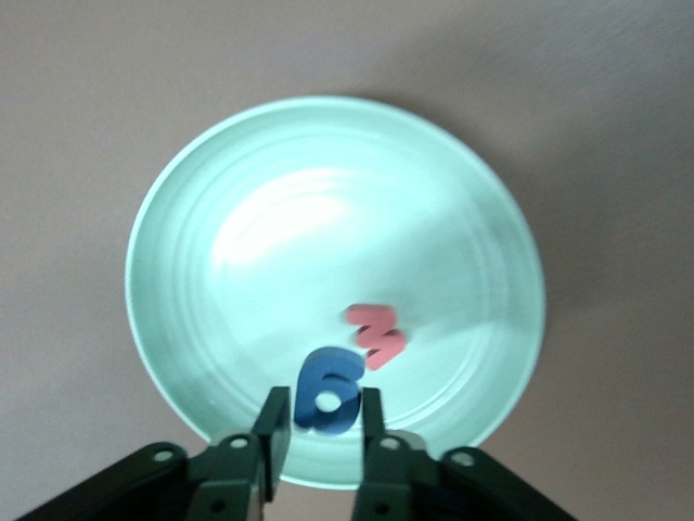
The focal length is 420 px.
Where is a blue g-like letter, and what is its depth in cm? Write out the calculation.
Position in the image: (326, 391)
Edge pixels: (323, 434), (334, 346)
Size in the image = sqrt((334 - 323)^2 + (434 - 346)^2) = 89 px
Physical size: about 3.2 cm
Depth = focal length * physical size / size in the image = 420 * 3.2 / 89 = 15.1 cm
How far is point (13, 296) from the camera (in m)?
0.25
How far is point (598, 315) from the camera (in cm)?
20.9
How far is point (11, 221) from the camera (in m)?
0.23
